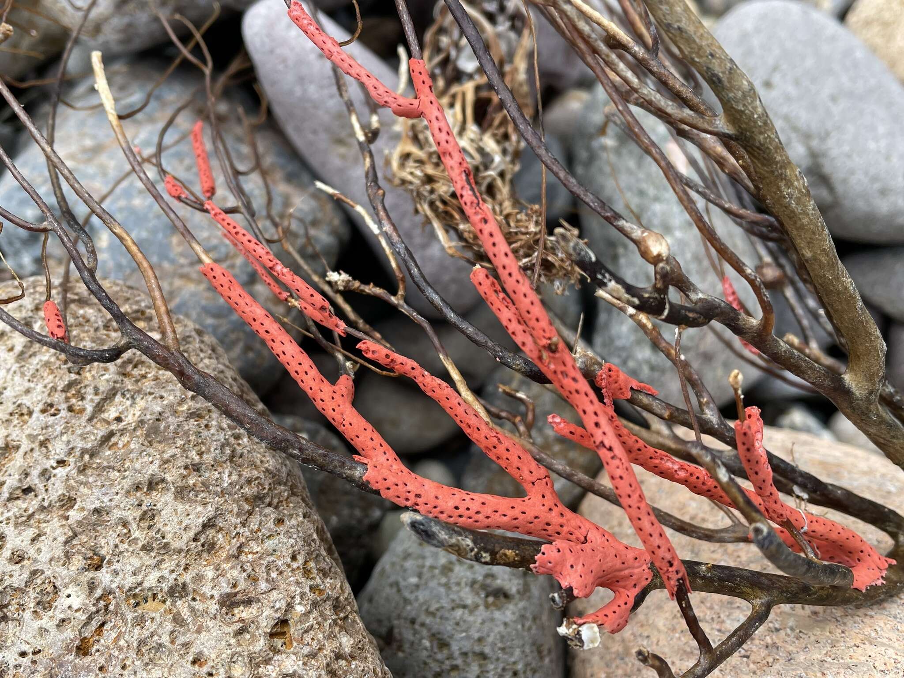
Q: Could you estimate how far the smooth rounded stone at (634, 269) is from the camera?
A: approximately 0.173 metres
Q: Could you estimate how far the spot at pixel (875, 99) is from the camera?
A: approximately 0.170 metres
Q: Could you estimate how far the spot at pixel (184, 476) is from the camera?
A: approximately 0.110 metres
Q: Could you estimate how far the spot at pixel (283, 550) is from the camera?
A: approximately 0.109 metres
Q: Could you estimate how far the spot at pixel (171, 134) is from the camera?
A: approximately 0.169 metres
